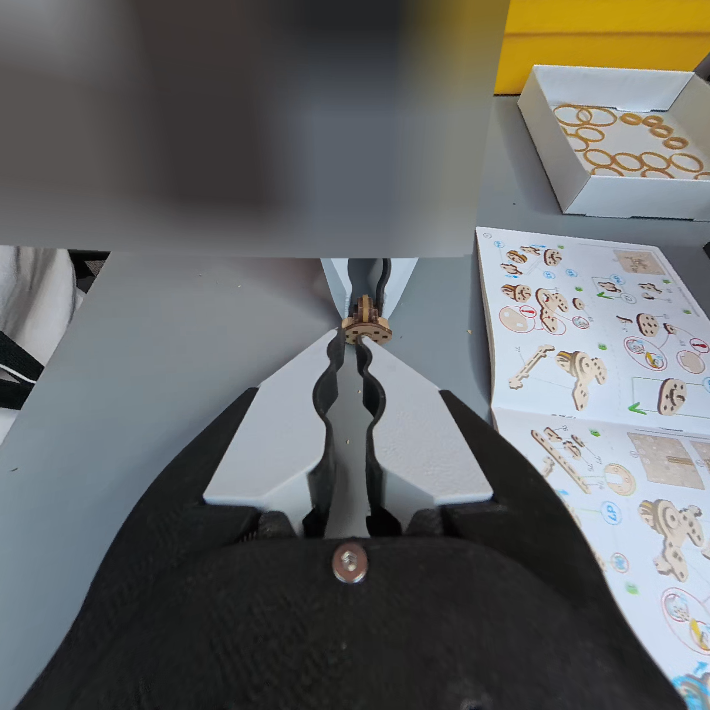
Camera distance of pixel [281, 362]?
Approx. 18.4 cm
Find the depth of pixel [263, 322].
Approx. 19.7 cm
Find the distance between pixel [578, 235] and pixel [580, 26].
Approx. 23.3 cm
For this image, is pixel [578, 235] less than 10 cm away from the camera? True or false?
False
